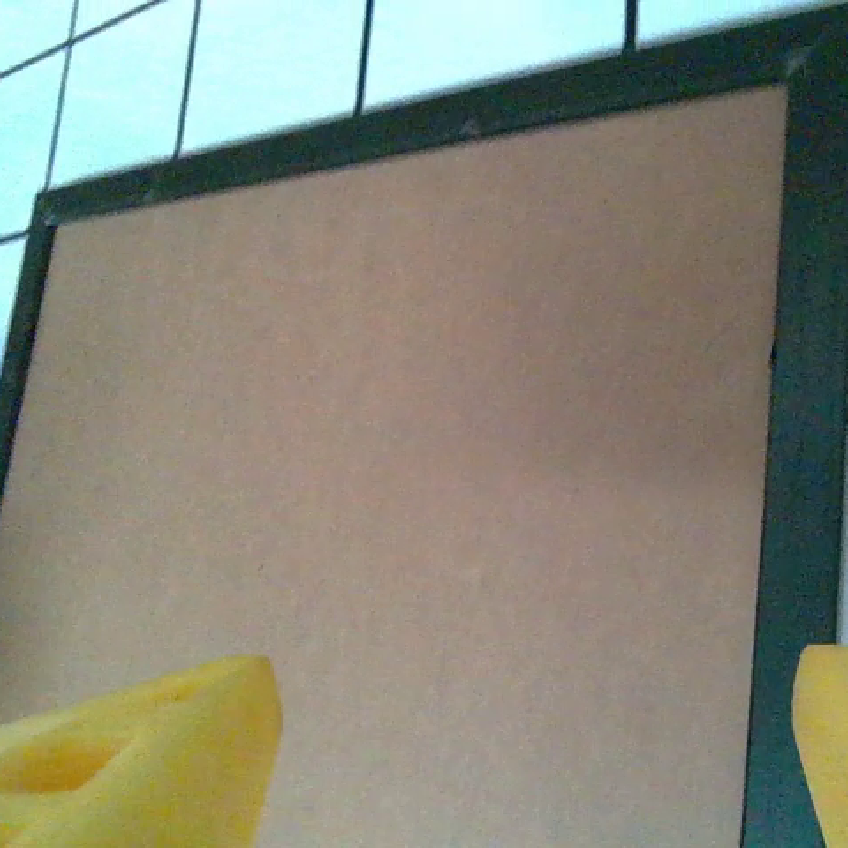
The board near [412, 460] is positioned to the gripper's left.
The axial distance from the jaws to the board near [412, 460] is 11.4 cm.
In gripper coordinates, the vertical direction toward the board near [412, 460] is down.
